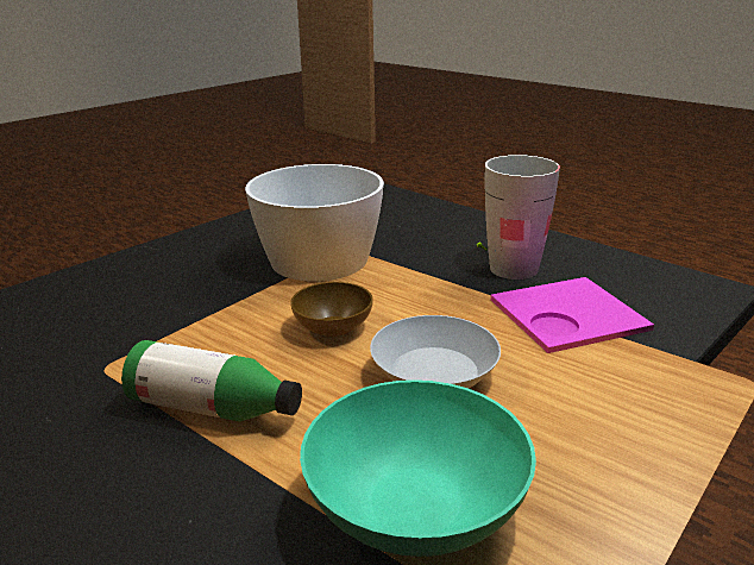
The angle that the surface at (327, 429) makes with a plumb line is 21°.
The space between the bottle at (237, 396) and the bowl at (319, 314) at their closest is 0.10 m.
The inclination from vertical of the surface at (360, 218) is 9°.
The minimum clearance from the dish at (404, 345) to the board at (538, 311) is 0.07 m.
